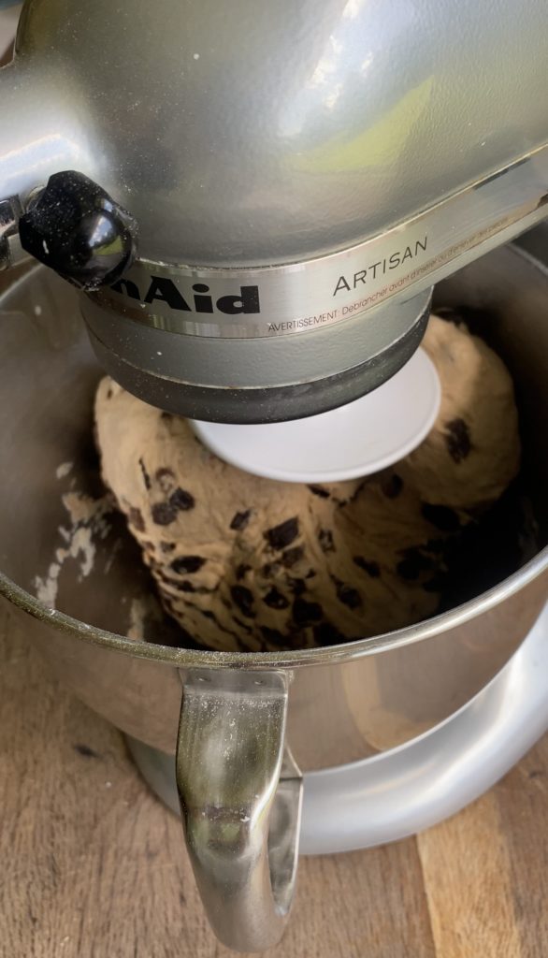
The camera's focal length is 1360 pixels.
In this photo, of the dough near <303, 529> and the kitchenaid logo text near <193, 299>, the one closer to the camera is the kitchenaid logo text.
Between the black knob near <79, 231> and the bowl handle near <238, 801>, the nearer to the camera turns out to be the black knob.
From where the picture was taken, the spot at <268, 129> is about 39.4 cm away.
